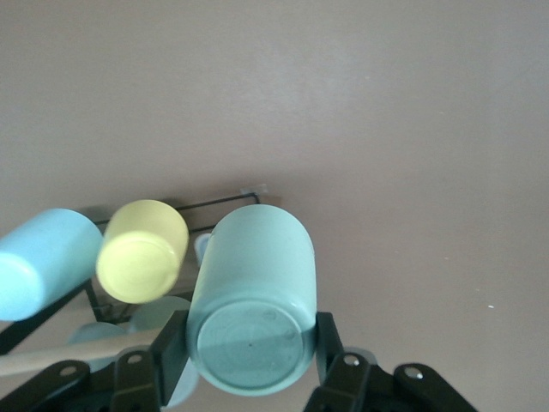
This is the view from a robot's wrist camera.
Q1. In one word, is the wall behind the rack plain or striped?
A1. Plain

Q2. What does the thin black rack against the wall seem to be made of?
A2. Metal wire

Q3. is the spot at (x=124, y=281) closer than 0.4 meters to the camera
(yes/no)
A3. Yes.

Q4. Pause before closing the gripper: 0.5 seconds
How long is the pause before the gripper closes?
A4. 0.5 seconds

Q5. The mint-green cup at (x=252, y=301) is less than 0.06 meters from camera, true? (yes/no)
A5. No.

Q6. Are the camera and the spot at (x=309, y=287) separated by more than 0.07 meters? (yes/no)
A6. Yes.

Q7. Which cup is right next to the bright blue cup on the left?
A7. The yellow cup

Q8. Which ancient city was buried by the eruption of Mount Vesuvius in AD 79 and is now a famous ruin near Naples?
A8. The city was Pompeii.

